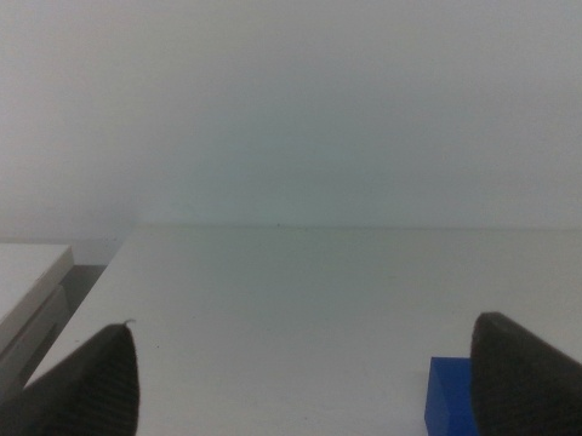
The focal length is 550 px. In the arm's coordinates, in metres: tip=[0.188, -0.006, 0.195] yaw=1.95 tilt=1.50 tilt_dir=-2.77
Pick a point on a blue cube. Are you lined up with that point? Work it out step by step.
Blue cube: pixel (450, 395)
Going straight down, the gripper lands: below the picture
Offset right in the picture ≈ 0.101 m
Offset up in the picture ≈ 0.156 m
Picture right, in the arm's axes = (cos(yaw), sin(yaw)) = (cos(1.95), sin(1.95)) = (-0.370, 0.929)
Picture up, in the arm's axes = (-sin(yaw), cos(yaw)) = (-0.929, -0.370)
Move = offset right * picture right + offset up * picture up = 0.101 * (-0.370, 0.929) + 0.156 * (-0.929, -0.370) = (-0.182, 0.036) m
New position = tip + move = (0.188, -0.006) + (-0.182, 0.036) = (0.006, 0.030) m
Length of the move = sqrt((-0.182)^2 + 0.036^2) = 0.186 m
Lined up (within 0.02 m)? 0.186 >= 0.02, so no
